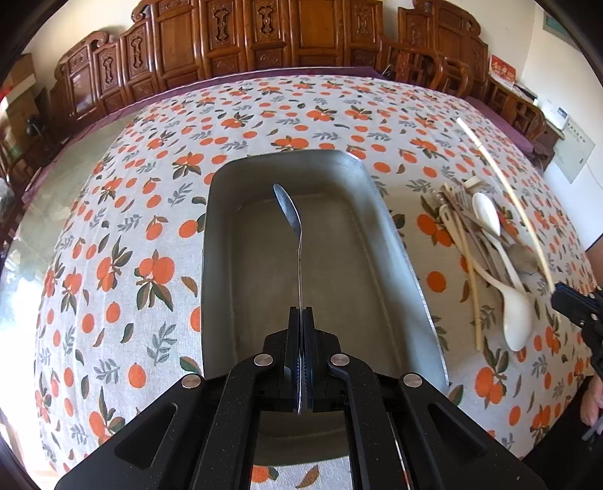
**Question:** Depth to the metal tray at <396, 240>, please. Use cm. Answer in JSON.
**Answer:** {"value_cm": 13.8}

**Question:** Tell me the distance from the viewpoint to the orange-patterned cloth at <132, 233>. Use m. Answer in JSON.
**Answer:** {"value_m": 0.208}

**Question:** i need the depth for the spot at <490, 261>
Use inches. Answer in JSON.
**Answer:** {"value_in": 7.5}

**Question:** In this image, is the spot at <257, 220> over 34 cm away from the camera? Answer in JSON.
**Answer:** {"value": false}

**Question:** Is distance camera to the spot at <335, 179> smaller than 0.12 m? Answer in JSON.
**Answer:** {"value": false}

